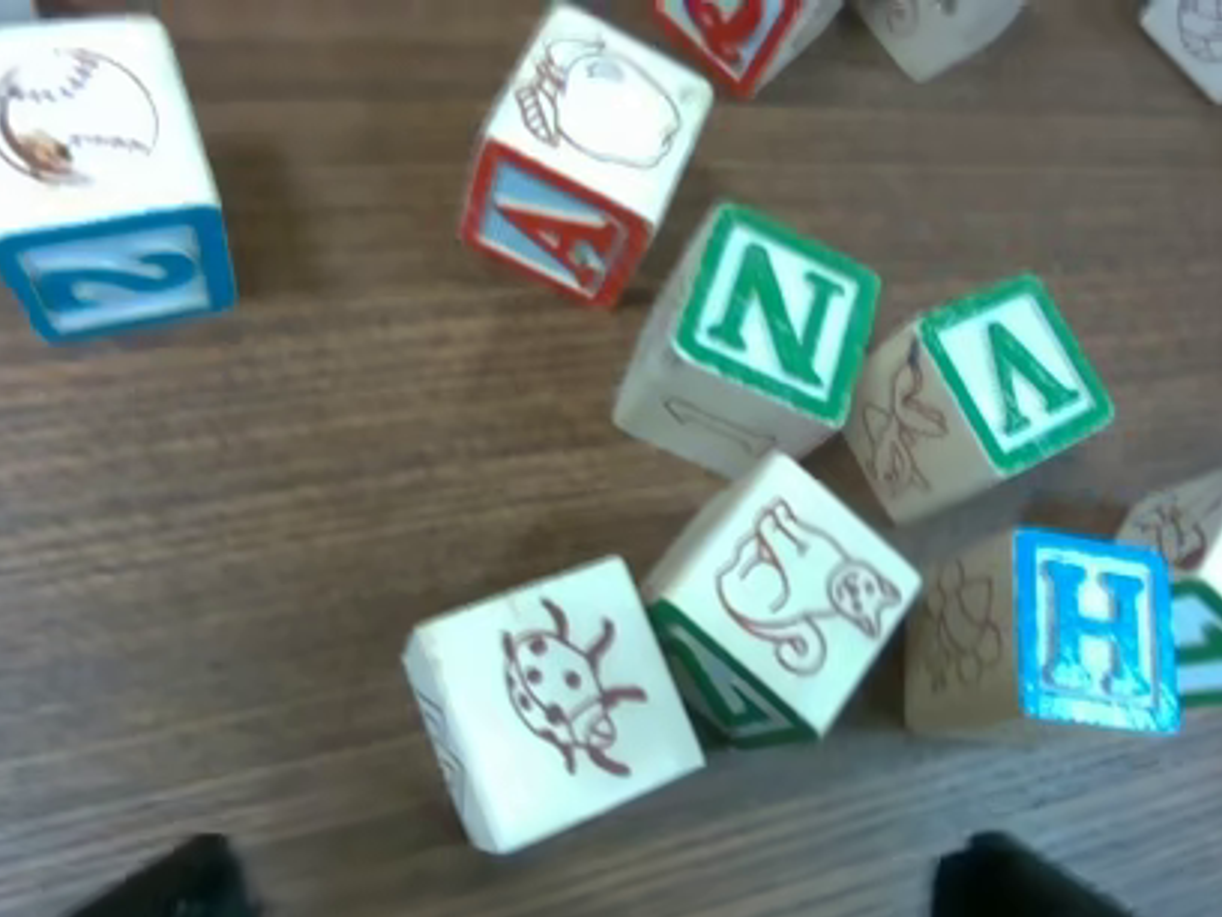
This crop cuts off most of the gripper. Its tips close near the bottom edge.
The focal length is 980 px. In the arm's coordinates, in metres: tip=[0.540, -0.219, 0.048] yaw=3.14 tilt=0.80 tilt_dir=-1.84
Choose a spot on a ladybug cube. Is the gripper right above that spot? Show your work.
Ladybug cube: at (555, 705)
Where the gripper would land: (502, 871)
Gap right in the picture ≈ 0.001 m
Gap up in the picture ≈ 0.020 m
Picture right, in the arm's axes = (cos(yaw), sin(yaw)) = (cos(3.14), sin(3.14)) = (-1.000, 0.002)
Picture up, in the arm's axes = (-sin(yaw), cos(yaw)) = (-0.002, -1.000)
Move = gap right * picture right + gap up * picture up = 0.001 * (-1.000, 0.002) + 0.020 * (-0.002, -1.000) = (-0.001, -0.020) m
New position = tip + move = (0.540, -0.219) + (-0.001, -0.020) = (0.539, -0.239) m
Length of the move = sqrt((-0.001)^2 + (-0.020)^2) = 0.02002 m
Lined up (within 0.02 m)? 0.02002 >= 0.02, so no
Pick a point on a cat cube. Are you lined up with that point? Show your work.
Cat cube: at (795, 585)
Where the gripper would land: (502, 871)
Gap right in the picture ≈ 0.035 m
Gap up in the picture ≈ 0.039 m
Picture right, in the arm's axes = (cos(yaw), sin(yaw)) = (cos(3.14), sin(3.14)) = (-1.000, 0.002)
Picture up, in the arm's axes = (-sin(yaw), cos(yaw)) = (-0.002, -1.000)
Move = gap right * picture right + gap up * picture up = 0.035 * (-1.000, 0.002) + 0.039 * (-0.002, -1.000) = (-0.035, -0.039) m
New position = tip + move = (0.540, -0.219) + (-0.035, -0.039) = (0.505, -0.258) m
Length of the move = sqrt((-0.035)^2 + (-0.039)^2) = 0.052 m
Lined up (within 0.02 m)? 0.052 >= 0.02, so no
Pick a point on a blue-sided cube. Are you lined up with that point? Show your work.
Blue-sided cube: at (97, 172)
Where the gripper would land: (502, 871)
Gap right in the picture ≈ -0.062 m
Gap up in the picture ≈ 0.086 m
Picture right, in the arm's axes = (cos(yaw), sin(yaw)) = (cos(3.14), sin(3.14)) = (-1.000, 0.002)
Picture up, in the arm's axes = (-sin(yaw), cos(yaw)) = (-0.002, -1.000)
Move = gap right * picture right + gap up * picture up = -0.062 * (-1.000, 0.002) + 0.086 * (-0.002, -1.000) = (0.062, -0.086) m
New position = tip + move = (0.540, -0.219) + (0.062, -0.086) = (0.602, -0.305) m
Length of the move = sqrt(0.062^2 + (-0.086)^2) = 0.106 m
Lined up (within 0.02 m)? 0.106 >= 0.02, so no
